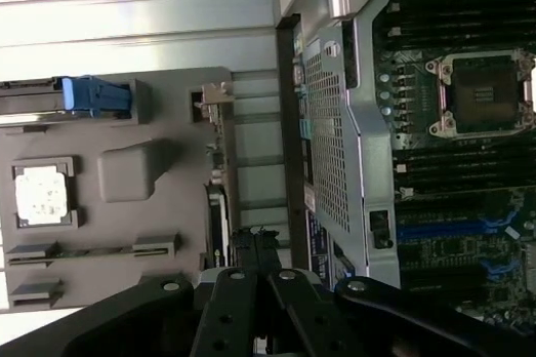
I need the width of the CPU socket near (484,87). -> 82 millimeters
